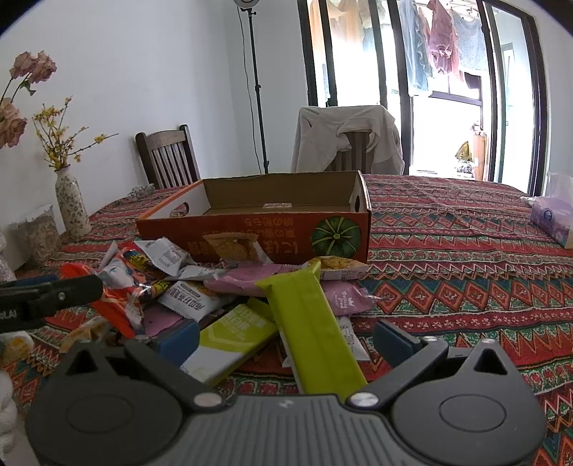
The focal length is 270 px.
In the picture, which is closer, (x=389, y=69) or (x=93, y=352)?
(x=93, y=352)

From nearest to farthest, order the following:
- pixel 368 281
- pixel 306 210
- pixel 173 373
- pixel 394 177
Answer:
1. pixel 173 373
2. pixel 368 281
3. pixel 306 210
4. pixel 394 177

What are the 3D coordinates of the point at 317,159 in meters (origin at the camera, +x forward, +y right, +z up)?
(1.226, 0.148, 0.484)

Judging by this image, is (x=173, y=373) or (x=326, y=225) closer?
(x=173, y=373)

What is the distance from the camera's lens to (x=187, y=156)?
3.992ft

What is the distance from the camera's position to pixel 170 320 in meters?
0.23

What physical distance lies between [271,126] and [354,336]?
6.399 feet

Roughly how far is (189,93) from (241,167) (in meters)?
0.85

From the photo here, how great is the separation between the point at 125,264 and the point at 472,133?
424.9cm

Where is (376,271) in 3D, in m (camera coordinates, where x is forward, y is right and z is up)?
(0.303, 0.106, -0.015)

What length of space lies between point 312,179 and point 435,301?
1.090 feet

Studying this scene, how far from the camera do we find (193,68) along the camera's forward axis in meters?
1.18

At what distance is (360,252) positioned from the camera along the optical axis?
305 millimetres

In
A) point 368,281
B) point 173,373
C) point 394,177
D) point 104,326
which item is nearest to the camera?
point 173,373

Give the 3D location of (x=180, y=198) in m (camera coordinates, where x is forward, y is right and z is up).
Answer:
(0.459, -0.198, 0.114)

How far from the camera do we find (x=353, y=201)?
46.0cm

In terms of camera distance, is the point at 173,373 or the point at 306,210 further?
the point at 306,210

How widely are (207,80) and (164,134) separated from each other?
689 millimetres

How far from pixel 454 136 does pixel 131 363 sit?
4.11 meters

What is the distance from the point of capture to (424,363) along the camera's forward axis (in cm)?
6.9

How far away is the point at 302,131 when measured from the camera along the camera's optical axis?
47.11 inches

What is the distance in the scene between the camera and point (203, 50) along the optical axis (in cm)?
124.3

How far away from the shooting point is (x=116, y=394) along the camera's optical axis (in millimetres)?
49
